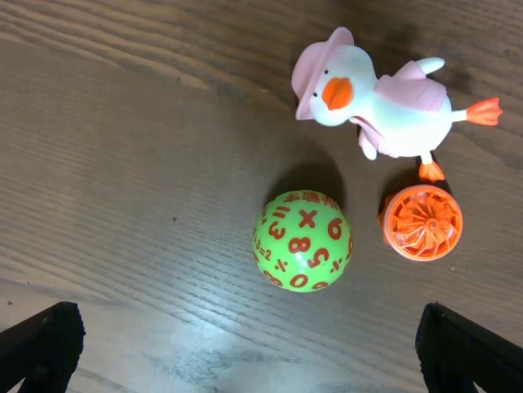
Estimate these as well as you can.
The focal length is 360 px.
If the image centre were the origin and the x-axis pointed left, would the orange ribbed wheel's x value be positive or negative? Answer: negative
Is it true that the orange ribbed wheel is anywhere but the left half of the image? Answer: yes
